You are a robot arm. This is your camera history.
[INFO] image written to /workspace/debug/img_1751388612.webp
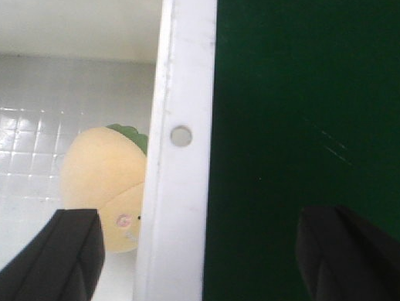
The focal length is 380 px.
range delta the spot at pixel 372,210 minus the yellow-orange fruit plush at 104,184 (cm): 4.9
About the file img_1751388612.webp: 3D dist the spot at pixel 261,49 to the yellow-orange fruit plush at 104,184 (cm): 17.4
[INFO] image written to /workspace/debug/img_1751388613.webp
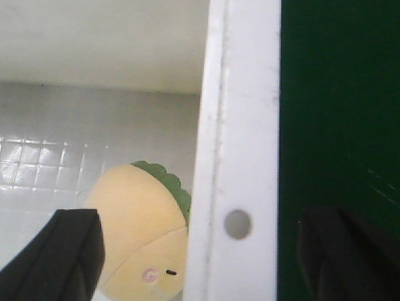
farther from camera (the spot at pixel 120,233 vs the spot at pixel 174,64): spot at pixel 174,64
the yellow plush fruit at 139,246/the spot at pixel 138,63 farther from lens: spot at pixel 138,63
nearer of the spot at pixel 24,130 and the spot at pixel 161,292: spot at pixel 161,292
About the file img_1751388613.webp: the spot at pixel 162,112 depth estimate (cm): 34.3
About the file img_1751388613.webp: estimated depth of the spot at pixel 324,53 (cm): 31.0
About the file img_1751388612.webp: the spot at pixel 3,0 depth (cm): 27.6
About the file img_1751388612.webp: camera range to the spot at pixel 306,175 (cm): 30.3
